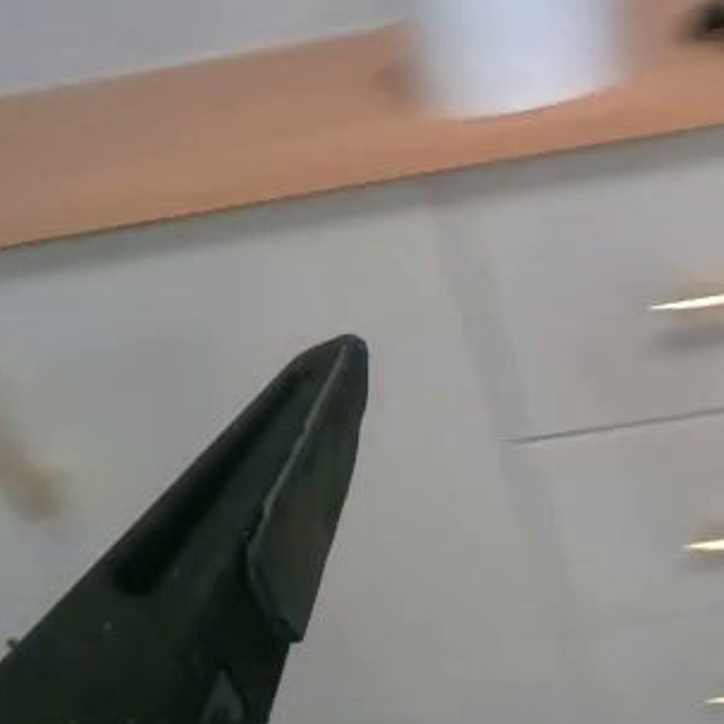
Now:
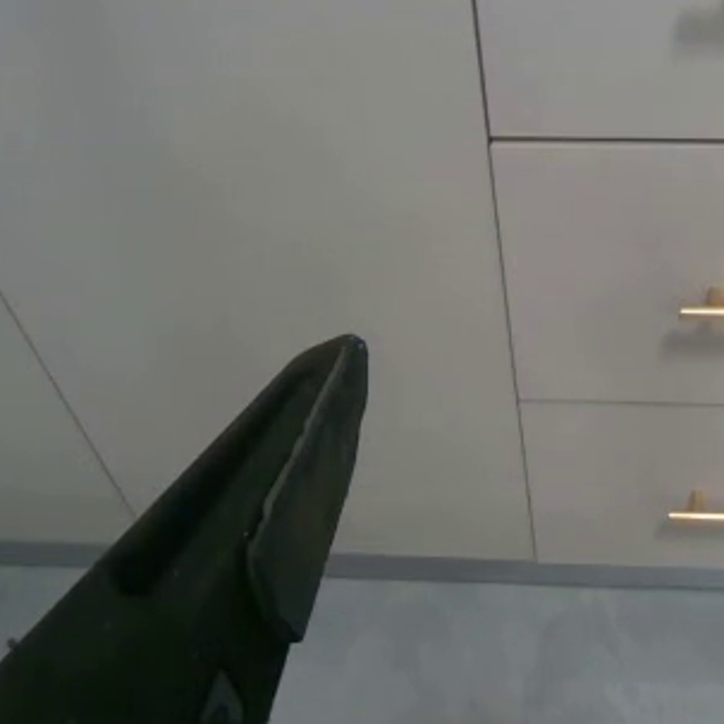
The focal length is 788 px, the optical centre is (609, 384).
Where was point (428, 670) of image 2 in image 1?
out of view
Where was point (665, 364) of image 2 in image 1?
[698, 585]
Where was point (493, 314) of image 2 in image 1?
[546, 572]
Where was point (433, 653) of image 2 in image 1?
out of view
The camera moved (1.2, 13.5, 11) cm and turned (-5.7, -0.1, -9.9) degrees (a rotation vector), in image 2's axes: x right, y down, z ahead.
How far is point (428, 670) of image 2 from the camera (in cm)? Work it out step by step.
Same point in image 1: out of view, so can't triangulate
Depth ≈ 79.4 cm
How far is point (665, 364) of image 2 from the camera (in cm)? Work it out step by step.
Same point in image 1: (698, 585)
Lens distortion: small
Corrected for the turn = (698, 585) rotated by (5.7, 0.1, 9.9) degrees = (669, 516)
Parallax in y = 516 − 364 = 152 px
Pixels from centre = 516 − 384 = 132 px
Depth = (focal length × move down − pixels from centre × move ahead) / parallax = (788 × 13.5 − 132 × 11) / 152 = (10638 − 1452) / 152 = 9186 / 152 = 60.4 cm
